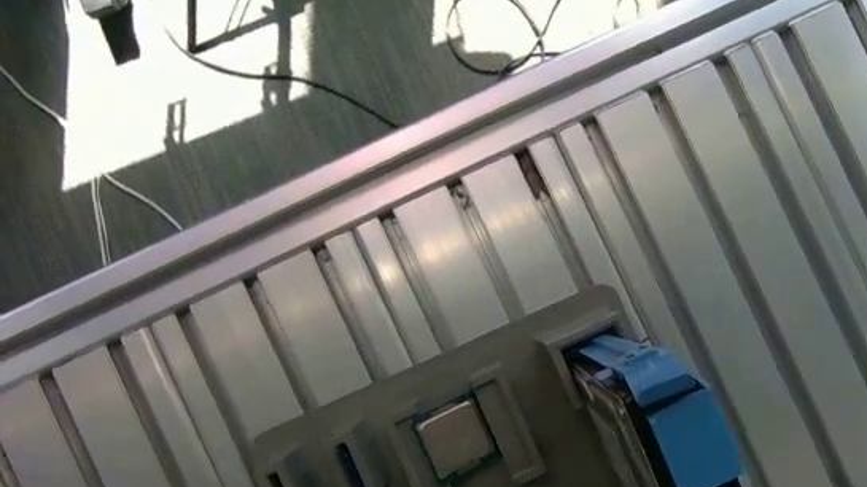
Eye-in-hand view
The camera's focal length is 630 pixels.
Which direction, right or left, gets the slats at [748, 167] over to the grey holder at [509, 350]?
left

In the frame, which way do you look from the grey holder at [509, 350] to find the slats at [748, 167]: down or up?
up

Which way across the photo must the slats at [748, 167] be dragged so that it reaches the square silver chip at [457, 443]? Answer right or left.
left

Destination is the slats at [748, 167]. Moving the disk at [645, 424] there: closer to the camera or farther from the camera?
farther

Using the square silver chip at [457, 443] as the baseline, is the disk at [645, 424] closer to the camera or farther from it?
closer

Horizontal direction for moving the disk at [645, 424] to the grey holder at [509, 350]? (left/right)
left

